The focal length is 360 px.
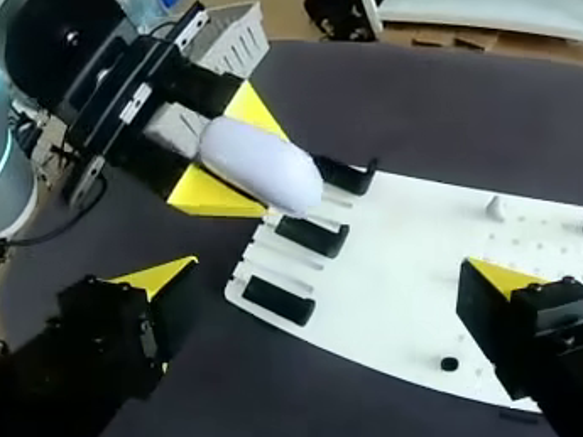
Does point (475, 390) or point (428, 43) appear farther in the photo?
point (428, 43)

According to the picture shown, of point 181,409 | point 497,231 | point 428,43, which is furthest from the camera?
point 428,43

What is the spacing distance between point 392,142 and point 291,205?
22.0 cm

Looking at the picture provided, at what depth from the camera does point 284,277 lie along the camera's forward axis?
30.2 cm

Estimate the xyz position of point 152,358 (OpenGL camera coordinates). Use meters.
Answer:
(-0.034, -0.036, -0.079)

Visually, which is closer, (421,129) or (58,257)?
(421,129)

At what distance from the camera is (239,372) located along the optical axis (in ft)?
0.937

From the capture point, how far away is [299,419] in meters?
0.247

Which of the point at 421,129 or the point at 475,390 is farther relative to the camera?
the point at 421,129

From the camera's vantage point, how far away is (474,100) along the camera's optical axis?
303 millimetres

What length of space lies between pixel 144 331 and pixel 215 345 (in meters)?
0.249

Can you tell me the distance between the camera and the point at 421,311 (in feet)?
0.792

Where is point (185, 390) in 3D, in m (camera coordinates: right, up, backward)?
(-0.101, -0.164, -0.296)

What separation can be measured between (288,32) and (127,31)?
6.417ft

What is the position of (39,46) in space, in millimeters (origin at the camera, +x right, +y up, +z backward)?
(-126, 72, -126)

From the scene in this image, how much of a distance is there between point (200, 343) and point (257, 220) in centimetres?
13.4

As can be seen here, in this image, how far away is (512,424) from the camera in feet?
0.592

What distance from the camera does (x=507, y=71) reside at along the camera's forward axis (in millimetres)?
299

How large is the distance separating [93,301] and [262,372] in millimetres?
230

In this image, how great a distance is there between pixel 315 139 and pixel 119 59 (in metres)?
0.233

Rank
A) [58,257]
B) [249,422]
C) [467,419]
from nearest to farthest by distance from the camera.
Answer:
[467,419] → [249,422] → [58,257]

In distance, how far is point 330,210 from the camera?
1.025ft

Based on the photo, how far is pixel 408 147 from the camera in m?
0.315
